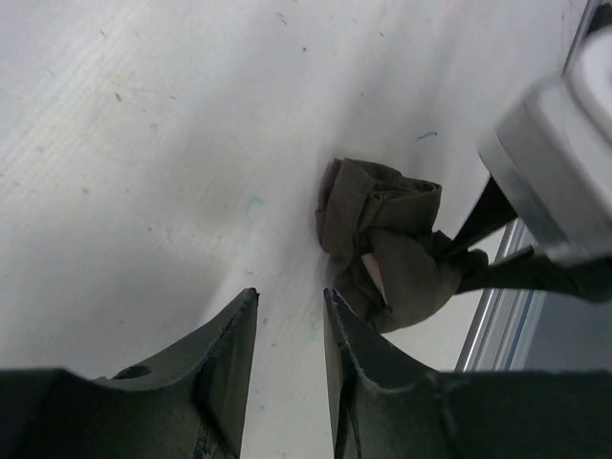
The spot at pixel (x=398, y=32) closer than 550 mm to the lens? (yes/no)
yes
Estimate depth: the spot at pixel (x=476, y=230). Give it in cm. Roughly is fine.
21 cm
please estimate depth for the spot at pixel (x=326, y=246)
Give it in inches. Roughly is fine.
9 in
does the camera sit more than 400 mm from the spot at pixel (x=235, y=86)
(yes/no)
no
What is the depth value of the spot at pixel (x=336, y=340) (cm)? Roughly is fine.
10 cm
